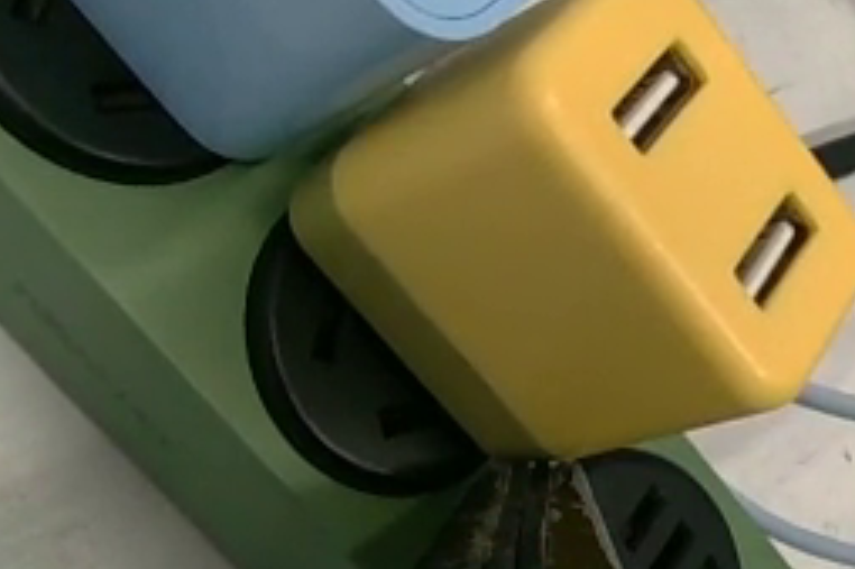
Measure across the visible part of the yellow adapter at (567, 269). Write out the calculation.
Physical span ≈ 4.5 cm
Opposite edges: (421, 379), (779, 110)
Span in pixels = √((779 − 421)² + (379 − 110)²) = 448 px
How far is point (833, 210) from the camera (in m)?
0.121
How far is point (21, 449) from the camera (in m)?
0.143
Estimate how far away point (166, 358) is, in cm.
12.8
